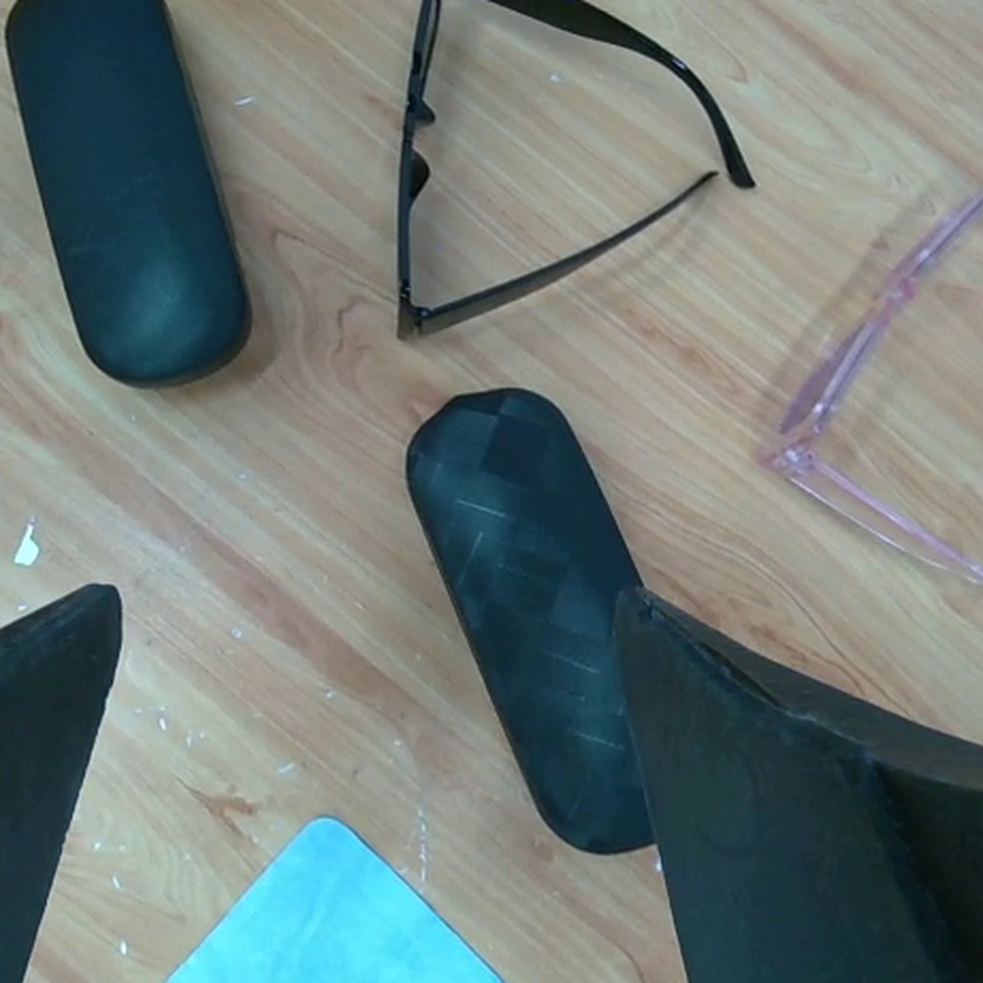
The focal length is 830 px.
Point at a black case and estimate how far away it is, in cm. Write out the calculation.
Pixel: (137, 222)
Endpoints: (44, 204), (211, 159)
Span in the image = √((211 − 44)² + (204 − 159)²) = 173 px
True span ≈ 5.9 cm
Depth = focal length × true span / span in the image = 830 × 5.9 / 173 = 28.3 cm
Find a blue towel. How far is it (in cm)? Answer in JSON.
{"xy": [327, 937], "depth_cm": 28.4}
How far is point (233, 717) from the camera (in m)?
0.292
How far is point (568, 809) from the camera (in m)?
0.266
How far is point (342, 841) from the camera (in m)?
0.288
